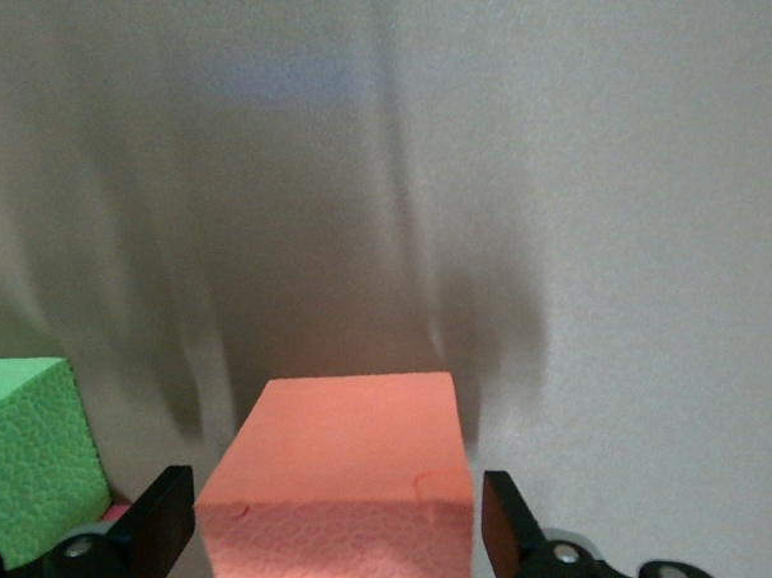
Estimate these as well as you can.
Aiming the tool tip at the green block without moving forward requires 0.09 m left and 0.02 m up.
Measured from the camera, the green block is 0.14 m away.
